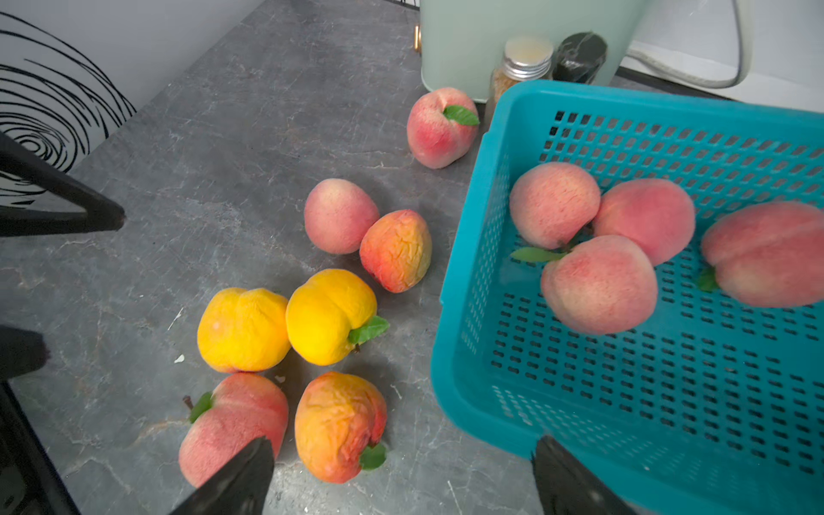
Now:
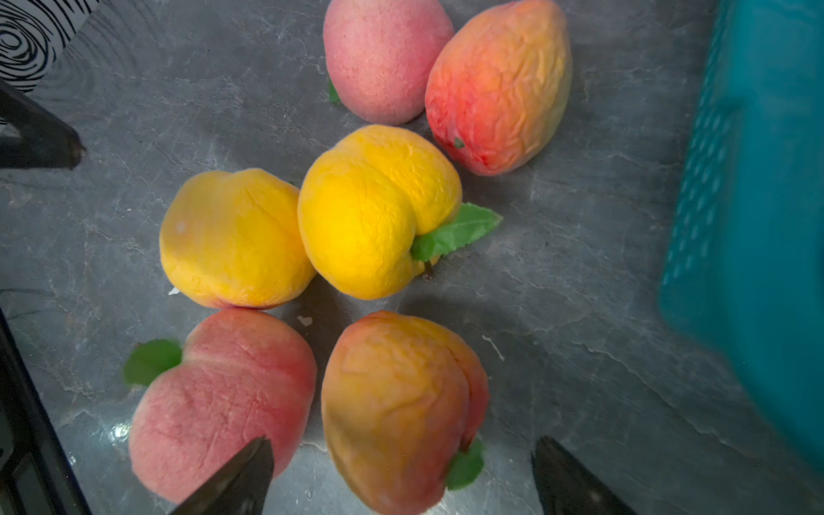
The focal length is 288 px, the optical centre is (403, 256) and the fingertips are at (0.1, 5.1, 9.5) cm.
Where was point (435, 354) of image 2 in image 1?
[356, 394]
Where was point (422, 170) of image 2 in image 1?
[353, 299]
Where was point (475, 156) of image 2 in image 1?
[384, 285]
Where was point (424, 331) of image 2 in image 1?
[353, 382]
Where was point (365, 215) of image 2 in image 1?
[323, 323]
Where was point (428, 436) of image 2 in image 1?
[350, 435]
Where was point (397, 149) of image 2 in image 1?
[341, 288]
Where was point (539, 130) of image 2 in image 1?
[412, 277]
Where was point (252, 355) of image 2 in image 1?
[255, 400]
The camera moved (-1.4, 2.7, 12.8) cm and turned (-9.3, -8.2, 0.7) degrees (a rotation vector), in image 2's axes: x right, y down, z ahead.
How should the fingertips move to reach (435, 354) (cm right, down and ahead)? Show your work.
In image 1: (356, 394)
Lens distortion: small
Without the rotation = (356, 394) rotated by (9.3, 8.2, -0.7) degrees = (401, 339)
Shift in x = 401 - 435 = -34 px
Pixels from centre = 401 - 403 = -2 px
Depth = (focal length · move right - pixels from centre · move ahead) / shift = (288 · (-1.4) - (-2) · 12.8) / (-34) = (-403.2 - (-25.6)) / (-34) = -377.6 / (-34) = 11.1 cm
Right of the camera ≈ 1.2 cm
Down from the camera ≈ 3.5 cm
From the fingertips = (right, down, depth) - fingertips = (1.2, 3.5, 11.1) - (0.1, 5.1, 9.5) = (1.1, -1.6, 1.6) cm
Between the fingers? no
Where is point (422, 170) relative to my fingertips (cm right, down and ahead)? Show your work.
In image 1: (353, 299)
Lens distortion: small, but non-square pixels can throw off triangulation
Depth by eye ≈ 11.8 cm
Right of the camera ≈ 0.8 cm
Down from the camera ≈ -3.3 cm
From the fingertips = (right, down, depth) - fingertips = (0.8, -3.3, 11.8) - (0.1, 5.1, 9.5) = (0.7, -8.4, 2.3) cm
Between the fingers? no
